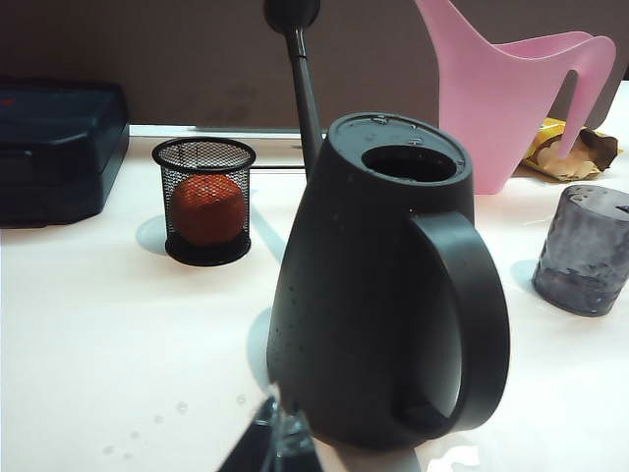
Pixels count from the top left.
Does the cup at (582, 272) appear on the left or right relative to the tool tip?
A) right
B) left
A
How far is the cup at (582, 272) in front of your fingers, counting only the gripper's forward direction?
A) 0.057m
B) 0.123m
C) 0.265m
D) 0.026m
C
